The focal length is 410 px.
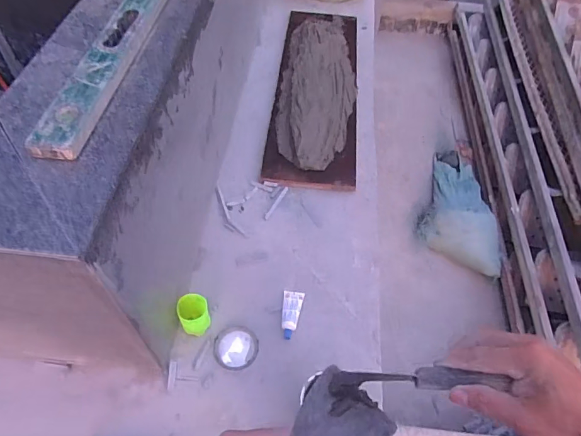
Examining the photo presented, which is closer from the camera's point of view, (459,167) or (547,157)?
(547,157)

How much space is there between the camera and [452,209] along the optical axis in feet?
6.107

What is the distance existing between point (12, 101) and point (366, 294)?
0.747m

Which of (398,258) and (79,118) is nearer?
(79,118)

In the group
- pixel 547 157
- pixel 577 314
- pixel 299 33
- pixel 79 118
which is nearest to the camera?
pixel 79 118

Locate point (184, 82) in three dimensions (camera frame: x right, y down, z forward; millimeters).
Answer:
(-188, -241, 745)

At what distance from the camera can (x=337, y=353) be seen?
0.866 m

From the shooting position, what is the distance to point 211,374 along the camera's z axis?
2.684 feet

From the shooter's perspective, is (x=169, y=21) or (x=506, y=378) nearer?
(x=506, y=378)

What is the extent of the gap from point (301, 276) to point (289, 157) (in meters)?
0.360

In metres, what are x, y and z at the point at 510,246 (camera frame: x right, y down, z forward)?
(0.958, 0.125, 1.786)

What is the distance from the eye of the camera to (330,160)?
1.152 m

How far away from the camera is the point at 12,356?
2.612 ft

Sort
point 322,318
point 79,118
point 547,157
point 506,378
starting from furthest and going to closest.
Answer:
1. point 547,157
2. point 322,318
3. point 79,118
4. point 506,378

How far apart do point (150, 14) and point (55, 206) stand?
430 millimetres

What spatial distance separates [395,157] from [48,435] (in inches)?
72.22

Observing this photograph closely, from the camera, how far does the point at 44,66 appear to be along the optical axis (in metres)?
0.670

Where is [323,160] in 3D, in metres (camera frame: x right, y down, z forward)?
(0.093, -0.159, 1.145)

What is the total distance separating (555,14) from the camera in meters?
2.030

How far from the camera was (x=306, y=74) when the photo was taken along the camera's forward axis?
1.335 m

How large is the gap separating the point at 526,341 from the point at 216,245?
2.420 feet

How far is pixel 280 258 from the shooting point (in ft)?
3.225

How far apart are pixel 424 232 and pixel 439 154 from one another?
0.599 metres
